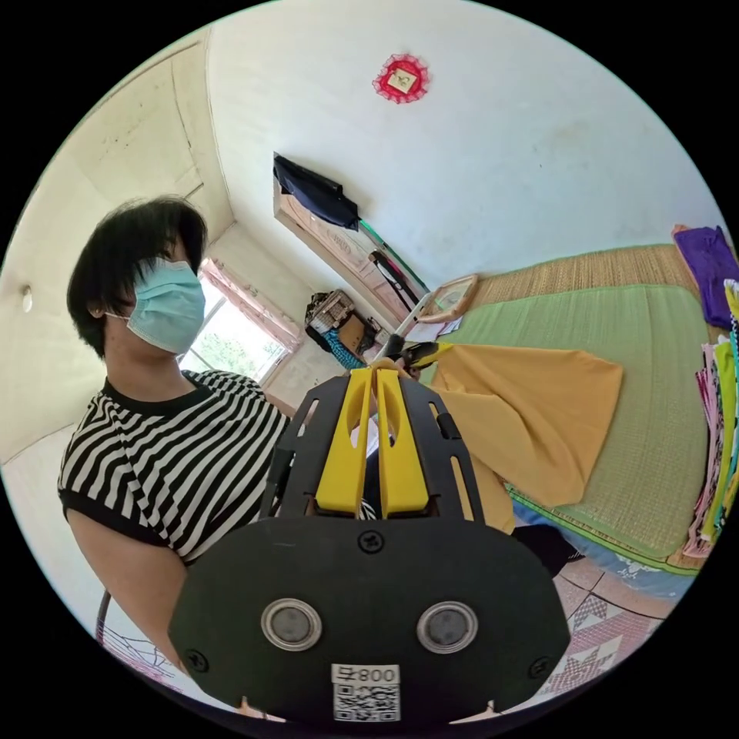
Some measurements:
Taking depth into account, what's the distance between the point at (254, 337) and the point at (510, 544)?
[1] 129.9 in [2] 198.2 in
1

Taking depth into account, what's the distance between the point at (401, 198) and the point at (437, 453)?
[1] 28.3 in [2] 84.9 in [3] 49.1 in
3

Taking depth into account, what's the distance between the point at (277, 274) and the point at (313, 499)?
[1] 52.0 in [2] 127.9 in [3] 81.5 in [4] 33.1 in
2

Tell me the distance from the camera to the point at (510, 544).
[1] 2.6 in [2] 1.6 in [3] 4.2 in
2

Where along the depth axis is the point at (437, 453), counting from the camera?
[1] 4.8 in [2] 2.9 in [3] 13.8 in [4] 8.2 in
2

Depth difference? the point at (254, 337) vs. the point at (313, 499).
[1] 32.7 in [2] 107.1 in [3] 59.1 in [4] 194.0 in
2

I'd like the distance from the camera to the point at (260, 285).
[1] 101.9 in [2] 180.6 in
1

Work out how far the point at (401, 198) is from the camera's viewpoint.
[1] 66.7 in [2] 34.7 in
2

